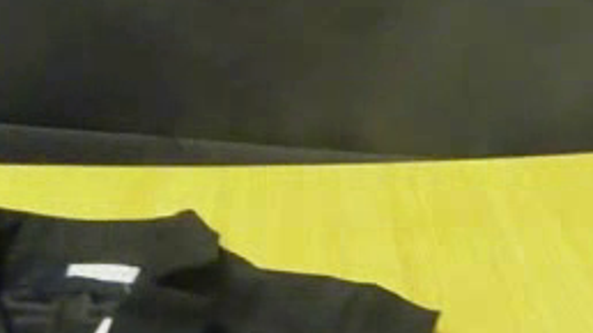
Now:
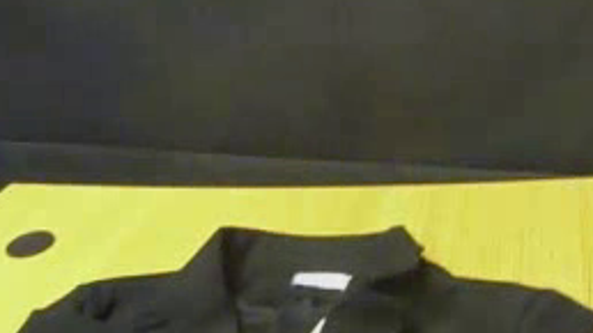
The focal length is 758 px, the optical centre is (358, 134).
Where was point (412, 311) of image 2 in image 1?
[215, 308]
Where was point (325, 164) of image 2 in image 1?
[91, 138]
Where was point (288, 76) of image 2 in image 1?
[55, 39]
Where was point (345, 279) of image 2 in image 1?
[131, 270]
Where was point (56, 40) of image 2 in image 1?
out of view
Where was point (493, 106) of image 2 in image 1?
[280, 79]
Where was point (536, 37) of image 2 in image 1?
[335, 6]
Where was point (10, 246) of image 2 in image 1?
out of view
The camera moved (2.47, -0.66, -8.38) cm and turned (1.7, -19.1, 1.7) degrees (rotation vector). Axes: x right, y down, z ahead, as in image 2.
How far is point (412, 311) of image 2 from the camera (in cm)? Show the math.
Same point in image 1: (215, 308)
Lens distortion: too large to triangulate
Depth ≈ 51.0 cm
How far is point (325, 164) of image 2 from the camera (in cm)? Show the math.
Same point in image 1: (91, 138)
Lens distortion: too large to triangulate
Depth ≈ 93.6 cm
